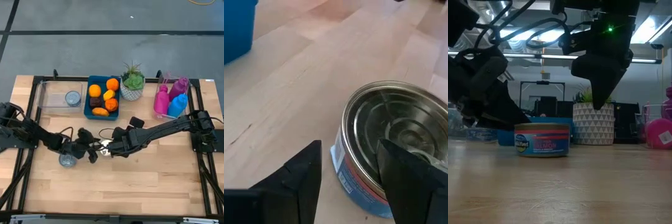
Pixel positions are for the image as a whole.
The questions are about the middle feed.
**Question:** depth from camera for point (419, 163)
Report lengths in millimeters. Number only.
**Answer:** 78

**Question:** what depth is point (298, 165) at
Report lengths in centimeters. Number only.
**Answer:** 7.4

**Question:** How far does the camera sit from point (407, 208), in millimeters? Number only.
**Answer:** 75

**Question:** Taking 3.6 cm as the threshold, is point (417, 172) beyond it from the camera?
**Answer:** yes

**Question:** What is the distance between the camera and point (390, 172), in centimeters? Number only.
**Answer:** 8.9

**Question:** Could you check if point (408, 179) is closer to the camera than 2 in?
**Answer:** no

